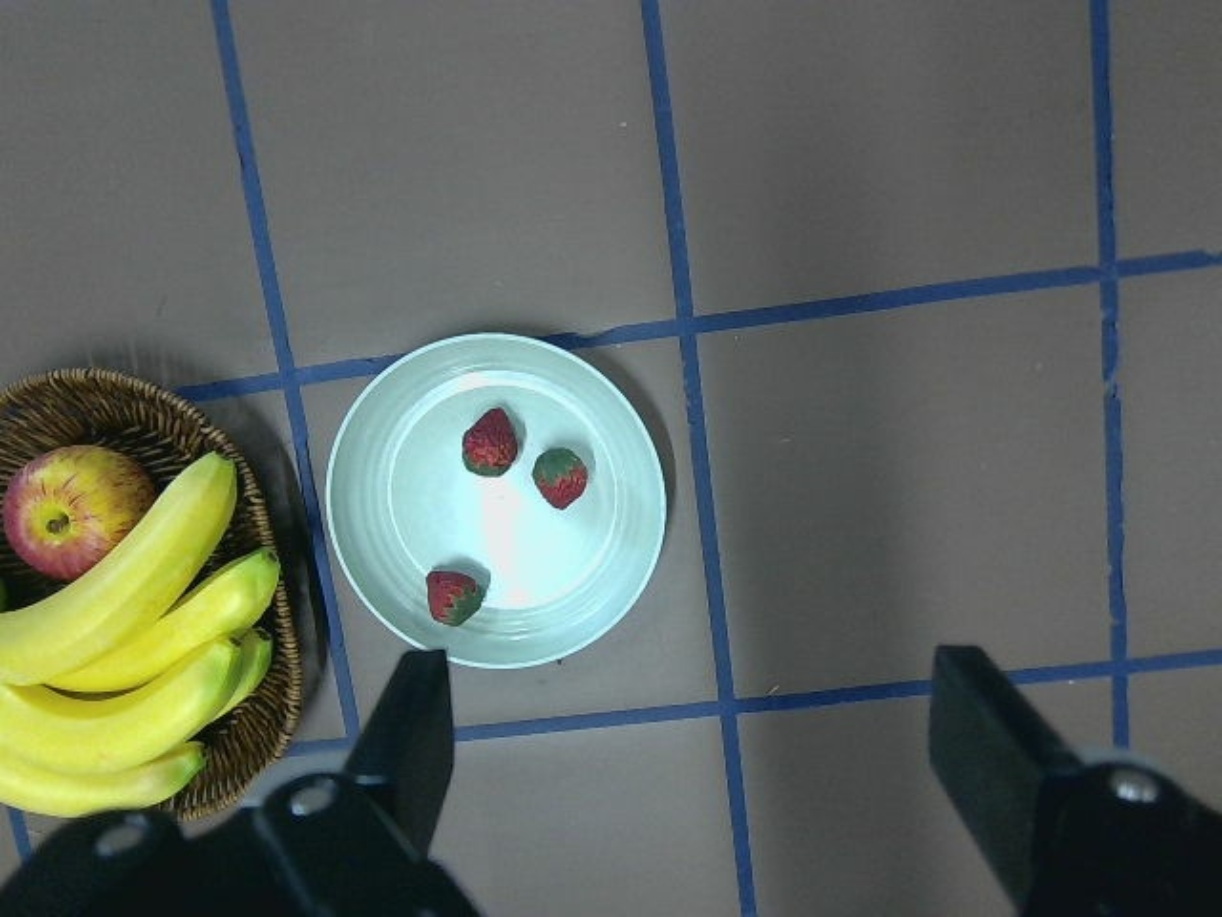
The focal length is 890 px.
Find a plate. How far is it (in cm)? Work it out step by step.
Position in the image: (409, 514)
Endpoints: (327, 501), (665, 501)
Size in the image = 665 - 327 = 338 px
Actual size ~ 19.8 cm
Depth = focal length * actual size / size in the image = 890 * 19.8 / 338 = 52.1 cm
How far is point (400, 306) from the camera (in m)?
0.525
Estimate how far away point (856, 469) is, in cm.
52.8
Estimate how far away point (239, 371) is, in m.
0.536
